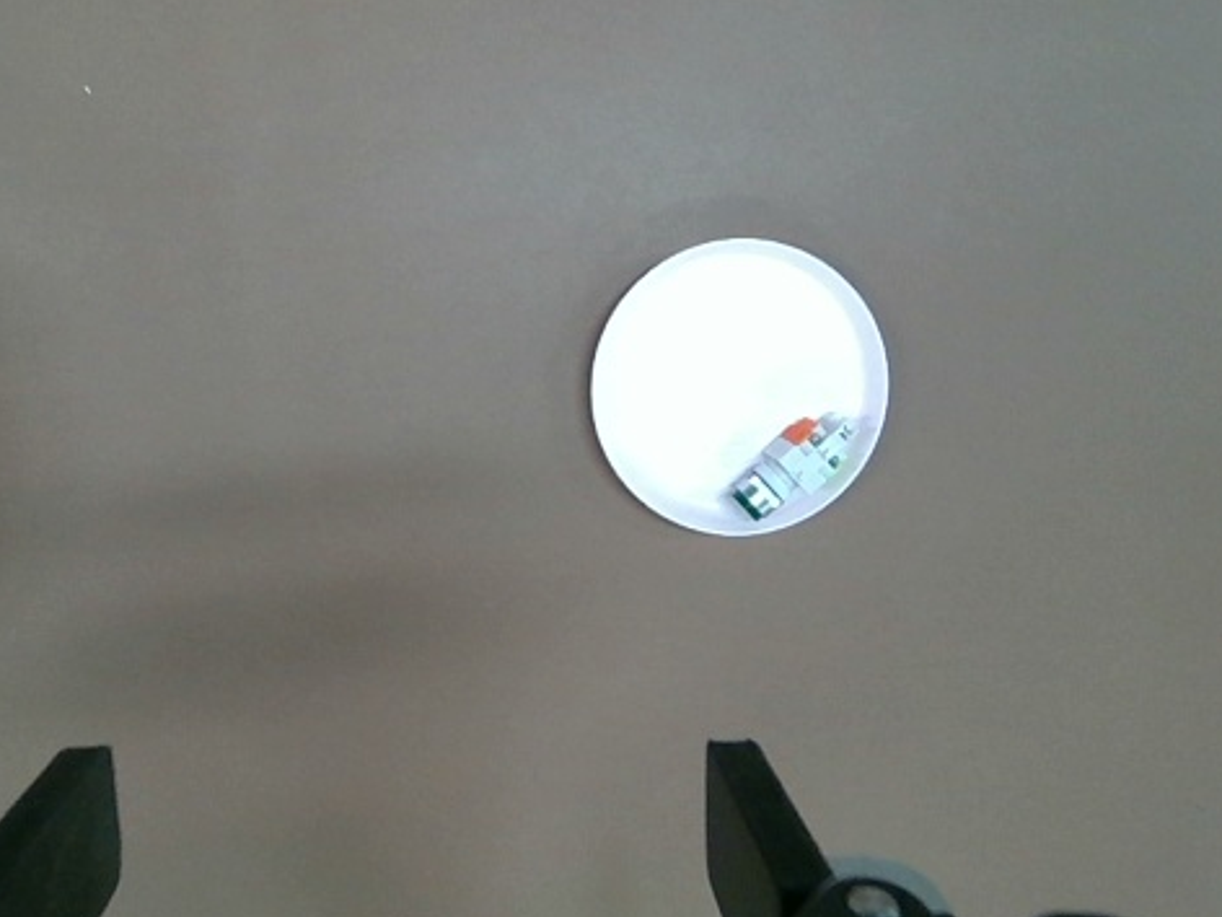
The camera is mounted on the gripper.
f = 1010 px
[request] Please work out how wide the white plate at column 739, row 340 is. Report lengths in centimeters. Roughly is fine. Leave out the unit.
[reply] 18
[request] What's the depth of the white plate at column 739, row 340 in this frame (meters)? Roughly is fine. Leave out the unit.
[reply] 0.63
